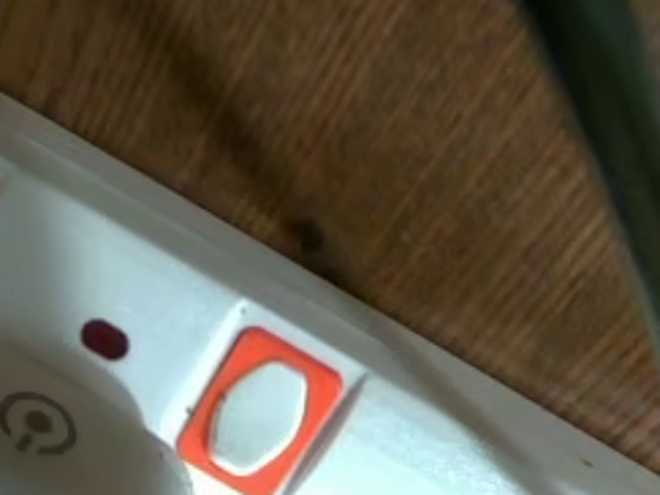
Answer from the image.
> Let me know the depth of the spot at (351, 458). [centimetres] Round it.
About 12 cm.
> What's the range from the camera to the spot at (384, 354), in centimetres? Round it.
About 12 cm.
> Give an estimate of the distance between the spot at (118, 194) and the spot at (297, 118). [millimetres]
About 27 mm.
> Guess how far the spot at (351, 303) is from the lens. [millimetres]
About 131 mm.
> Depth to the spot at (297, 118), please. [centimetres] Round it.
About 13 cm.
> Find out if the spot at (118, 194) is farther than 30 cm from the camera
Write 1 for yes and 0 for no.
0
